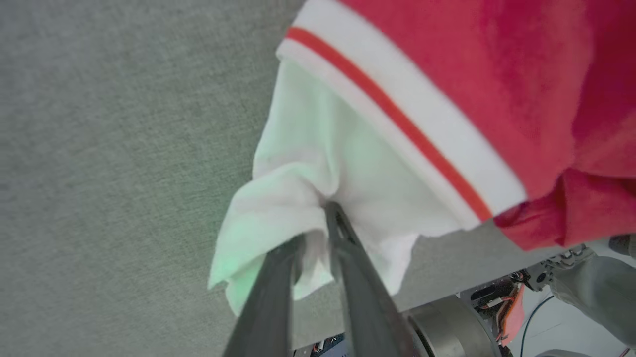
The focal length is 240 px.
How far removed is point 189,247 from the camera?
0.111m

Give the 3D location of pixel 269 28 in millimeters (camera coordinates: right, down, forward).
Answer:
(-16, -48, 82)

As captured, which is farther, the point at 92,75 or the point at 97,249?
the point at 97,249

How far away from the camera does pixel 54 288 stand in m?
0.111

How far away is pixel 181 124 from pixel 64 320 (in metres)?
0.132

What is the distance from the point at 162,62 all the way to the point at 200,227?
0.067m

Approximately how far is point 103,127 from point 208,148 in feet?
0.125

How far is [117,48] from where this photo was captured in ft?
0.260

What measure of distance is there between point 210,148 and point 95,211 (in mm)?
58

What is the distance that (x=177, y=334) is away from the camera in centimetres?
13.8

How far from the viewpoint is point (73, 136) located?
0.087 metres

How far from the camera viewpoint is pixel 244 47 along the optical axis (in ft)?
0.272

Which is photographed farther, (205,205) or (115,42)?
(205,205)

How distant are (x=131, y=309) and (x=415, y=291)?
164 mm

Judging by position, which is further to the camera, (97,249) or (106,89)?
(97,249)

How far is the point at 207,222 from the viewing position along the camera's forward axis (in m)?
0.106

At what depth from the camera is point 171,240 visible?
0.355 feet

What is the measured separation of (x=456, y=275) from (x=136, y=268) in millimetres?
183

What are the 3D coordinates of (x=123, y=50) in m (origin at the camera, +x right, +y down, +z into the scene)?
(-0.065, -0.041, 0.080)

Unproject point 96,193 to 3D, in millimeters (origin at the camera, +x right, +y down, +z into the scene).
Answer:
(-89, 9, 96)

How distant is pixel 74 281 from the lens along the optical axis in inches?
4.37
